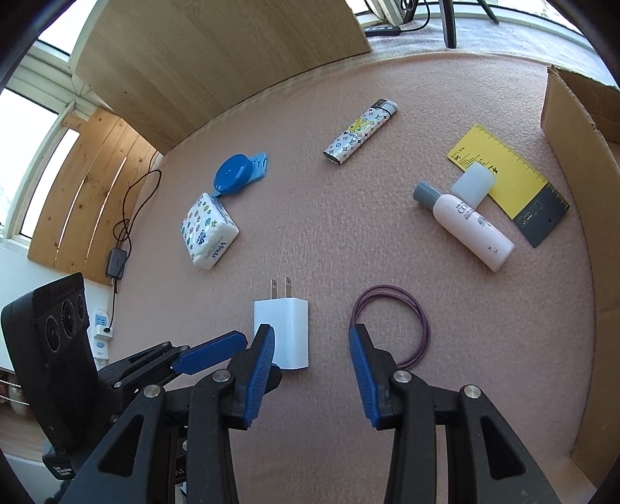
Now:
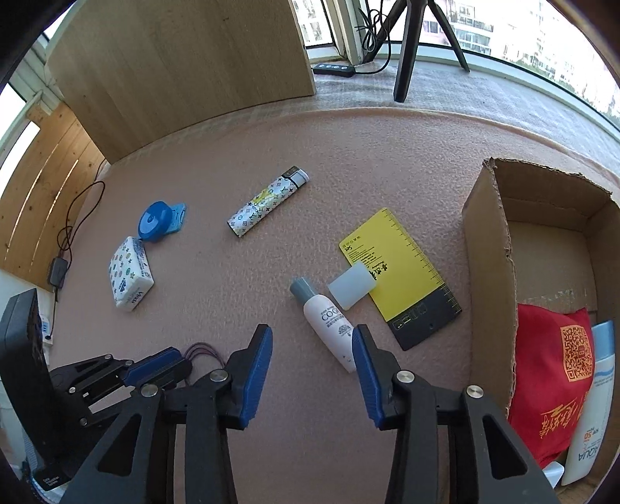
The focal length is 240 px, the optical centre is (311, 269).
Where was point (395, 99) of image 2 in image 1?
[448, 46]
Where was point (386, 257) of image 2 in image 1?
[493, 162]
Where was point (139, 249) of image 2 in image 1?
[217, 204]
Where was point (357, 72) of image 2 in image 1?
[402, 30]
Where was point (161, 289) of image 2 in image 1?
[248, 236]
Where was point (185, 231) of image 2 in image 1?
[270, 177]
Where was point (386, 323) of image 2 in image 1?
[512, 221]
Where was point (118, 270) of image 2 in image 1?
[194, 226]
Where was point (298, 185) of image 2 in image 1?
[391, 113]
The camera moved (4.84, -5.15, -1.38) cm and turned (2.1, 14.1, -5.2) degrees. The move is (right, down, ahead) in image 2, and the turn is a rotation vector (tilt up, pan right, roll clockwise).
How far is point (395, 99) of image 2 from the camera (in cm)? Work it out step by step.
Match in image 1: (448, 46)
Lens distortion: too large to triangulate
Depth by eye ≈ 22.1 cm
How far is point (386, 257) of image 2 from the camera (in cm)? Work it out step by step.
Match in image 1: (493, 162)
Lens distortion: too large to triangulate
Depth by eye ≈ 16.5 cm
